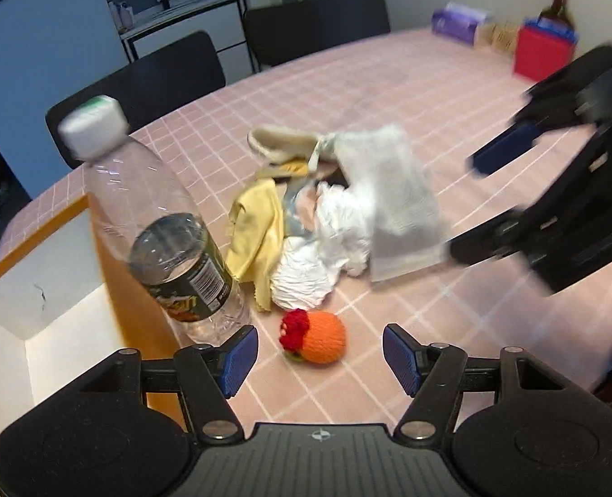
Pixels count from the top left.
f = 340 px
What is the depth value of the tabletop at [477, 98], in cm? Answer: 51.1 centimeters.
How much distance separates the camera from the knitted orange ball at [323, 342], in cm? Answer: 24.9 centimeters.
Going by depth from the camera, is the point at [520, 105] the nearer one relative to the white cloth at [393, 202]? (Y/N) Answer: N.
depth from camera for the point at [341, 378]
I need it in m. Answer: 0.261 meters.
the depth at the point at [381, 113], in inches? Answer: 19.6 inches.
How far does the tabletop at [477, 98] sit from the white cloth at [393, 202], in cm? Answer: 38.7 centimeters.
